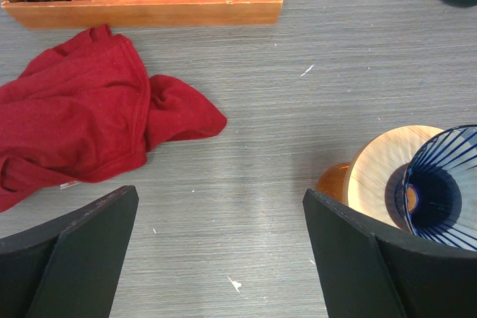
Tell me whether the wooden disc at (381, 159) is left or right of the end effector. Right
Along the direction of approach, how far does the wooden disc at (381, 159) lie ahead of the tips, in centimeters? 6.5 centimeters
